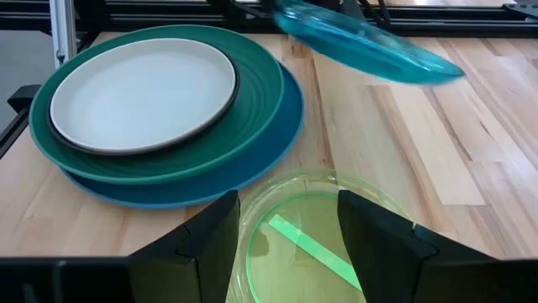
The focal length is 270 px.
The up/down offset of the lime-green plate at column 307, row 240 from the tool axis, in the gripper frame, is 8.8 cm down.
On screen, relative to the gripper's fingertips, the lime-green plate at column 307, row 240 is lower.
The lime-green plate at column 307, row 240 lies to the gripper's right.
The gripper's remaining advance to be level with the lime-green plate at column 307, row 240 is 8.6 cm.
